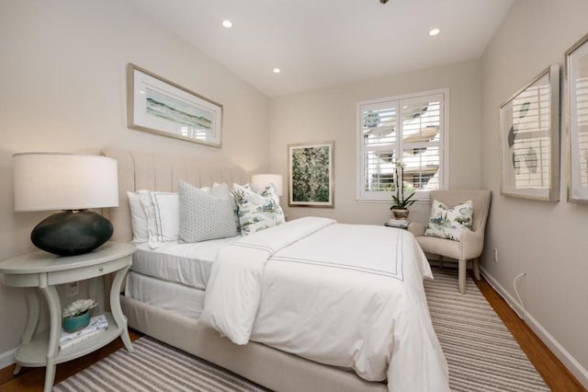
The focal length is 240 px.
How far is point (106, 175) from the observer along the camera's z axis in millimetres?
1502

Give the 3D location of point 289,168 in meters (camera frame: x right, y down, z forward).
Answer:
(-0.07, -0.46, 4.08)

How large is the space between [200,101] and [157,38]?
2.19ft

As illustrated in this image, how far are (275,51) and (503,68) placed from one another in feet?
7.71

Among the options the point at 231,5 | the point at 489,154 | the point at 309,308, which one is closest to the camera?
the point at 309,308

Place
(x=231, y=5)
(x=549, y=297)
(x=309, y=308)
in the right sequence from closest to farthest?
(x=309, y=308) → (x=549, y=297) → (x=231, y=5)

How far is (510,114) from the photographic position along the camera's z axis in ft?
6.96

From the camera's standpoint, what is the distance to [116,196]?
1.59 m

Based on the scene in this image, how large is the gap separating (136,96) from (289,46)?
5.53 ft

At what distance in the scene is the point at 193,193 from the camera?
188 cm

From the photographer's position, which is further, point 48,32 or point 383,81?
point 383,81

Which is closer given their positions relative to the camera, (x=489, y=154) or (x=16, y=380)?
(x=16, y=380)

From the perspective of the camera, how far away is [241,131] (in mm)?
3500

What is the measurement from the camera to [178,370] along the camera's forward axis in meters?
1.44

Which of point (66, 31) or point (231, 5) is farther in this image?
point (231, 5)

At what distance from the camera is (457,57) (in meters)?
2.99

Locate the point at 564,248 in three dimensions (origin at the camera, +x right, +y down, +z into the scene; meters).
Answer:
(1.64, 0.32, 1.46)

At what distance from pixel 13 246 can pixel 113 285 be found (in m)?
0.63

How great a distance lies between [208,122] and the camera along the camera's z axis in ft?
9.45

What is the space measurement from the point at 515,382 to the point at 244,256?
163cm

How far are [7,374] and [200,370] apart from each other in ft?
3.64

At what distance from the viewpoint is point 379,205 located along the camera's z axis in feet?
11.5

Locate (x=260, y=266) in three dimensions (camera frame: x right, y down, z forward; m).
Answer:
(-0.17, 0.37, 1.25)
